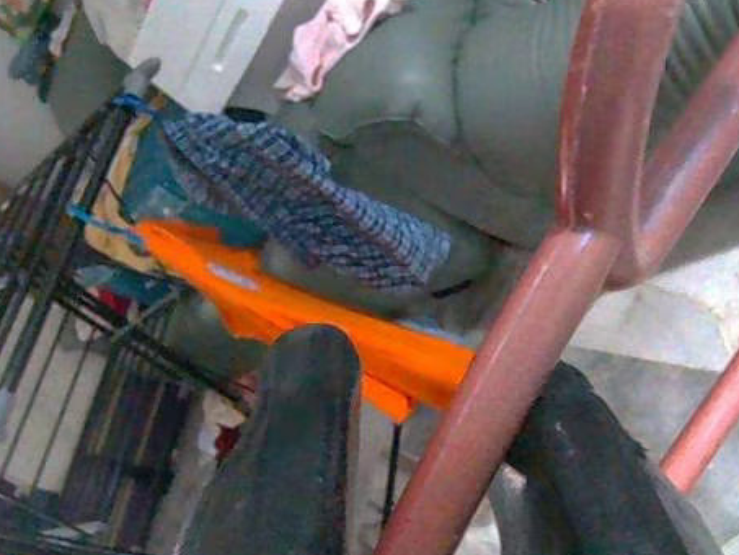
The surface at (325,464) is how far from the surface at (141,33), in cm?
approximately 125.2 centimetres

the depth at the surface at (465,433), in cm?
approximately 7.6 centimetres

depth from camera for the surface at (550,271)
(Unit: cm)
approximately 7.7 centimetres

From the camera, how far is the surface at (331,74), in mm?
approximately 1040 millimetres

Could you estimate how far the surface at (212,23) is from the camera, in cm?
approximately 112.4 centimetres

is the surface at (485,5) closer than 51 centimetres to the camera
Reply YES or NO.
NO

